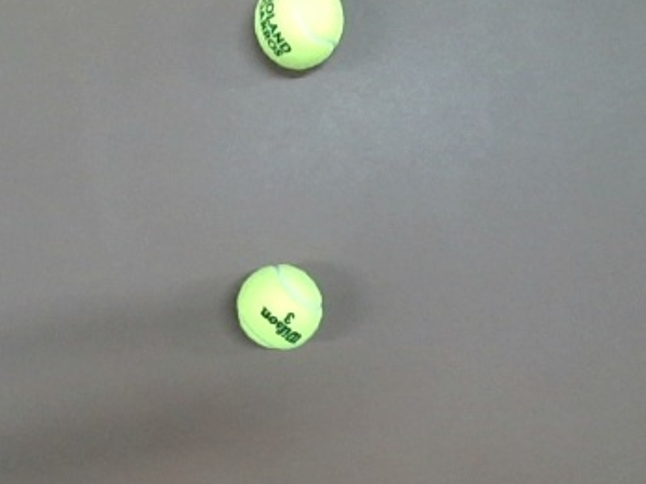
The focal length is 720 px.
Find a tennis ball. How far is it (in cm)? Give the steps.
Pixel: (298, 13)
Edge pixels: (255, 21), (343, 21)
Span in the image = 343 − 255 = 88 px
Actual span ≈ 6.5 cm
Depth = focal length × actual span / span in the image = 720 × 6.5 / 88 = 53.2 cm
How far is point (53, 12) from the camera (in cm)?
58.3
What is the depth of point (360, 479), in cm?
64.0
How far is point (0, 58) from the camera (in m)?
0.590
